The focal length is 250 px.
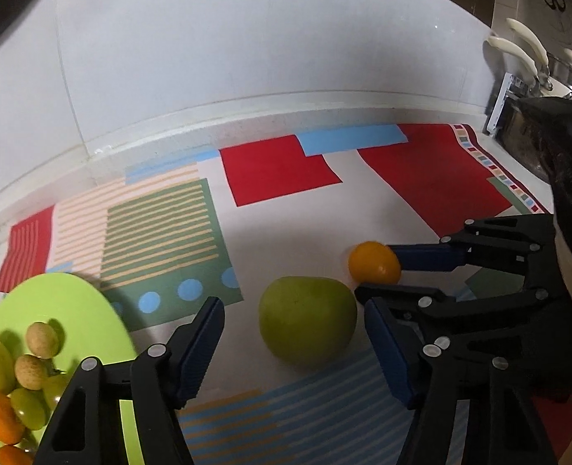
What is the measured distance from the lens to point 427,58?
10.80 inches

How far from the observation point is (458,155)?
0.988ft

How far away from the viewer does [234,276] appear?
6.63 inches

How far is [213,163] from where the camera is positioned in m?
0.246

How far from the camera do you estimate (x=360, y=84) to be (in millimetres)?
283

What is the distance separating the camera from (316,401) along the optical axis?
113 millimetres

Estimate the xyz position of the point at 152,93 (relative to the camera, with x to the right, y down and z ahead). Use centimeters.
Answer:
(-13.5, -14.0, 20.2)

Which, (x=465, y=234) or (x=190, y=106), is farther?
(x=190, y=106)

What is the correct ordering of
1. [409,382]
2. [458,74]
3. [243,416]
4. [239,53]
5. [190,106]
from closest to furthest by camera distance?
[409,382] → [243,416] → [239,53] → [190,106] → [458,74]

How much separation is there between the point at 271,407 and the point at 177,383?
0.072m

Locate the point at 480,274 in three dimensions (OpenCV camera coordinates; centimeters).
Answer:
(16.7, 3.6, 16.8)

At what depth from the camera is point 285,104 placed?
265 mm

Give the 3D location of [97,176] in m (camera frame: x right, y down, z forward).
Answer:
(-0.207, -0.062, 0.217)

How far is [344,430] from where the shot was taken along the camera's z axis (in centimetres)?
10.1

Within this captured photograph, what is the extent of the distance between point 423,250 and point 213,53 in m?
0.253

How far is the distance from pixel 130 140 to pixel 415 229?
0.975 feet

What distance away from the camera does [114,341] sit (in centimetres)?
11.2

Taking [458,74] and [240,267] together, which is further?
[458,74]

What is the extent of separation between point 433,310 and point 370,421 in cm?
7.0

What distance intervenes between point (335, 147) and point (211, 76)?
16.0cm

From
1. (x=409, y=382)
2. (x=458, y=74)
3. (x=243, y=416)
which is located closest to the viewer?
(x=409, y=382)

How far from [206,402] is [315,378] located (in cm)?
6.2

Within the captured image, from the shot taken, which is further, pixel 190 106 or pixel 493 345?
pixel 190 106
